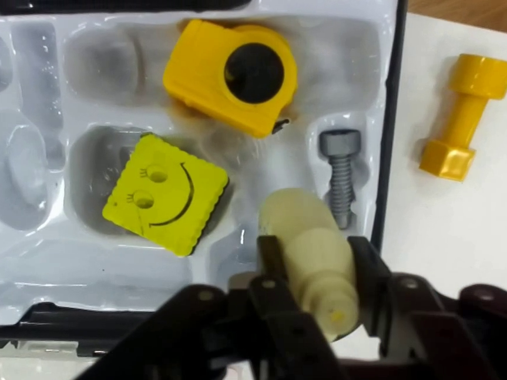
Which way could the smiling yellow block @ x=164, y=197 slide in the image and risk hitting the yellow plastic bolt @ x=467, y=118, left or right?
Right
Which way should I push the yellow plastic bolt @ x=467, y=118 to get it farther from the grey screw @ x=341, y=170: left or right, from the camera's view?
Right
If the smiling yellow block @ x=164, y=197 is tapped gently on its left side as the camera sees it, so it shifts a bit, are the grey screw @ x=341, y=170 and the smiling yellow block @ x=164, y=197 further apart or closer together afterwards?
Closer together
If you spun the picture half a turn, which of the yellow tape measure or the smiling yellow block @ x=164, y=197 would sit lower in the frame?
The yellow tape measure
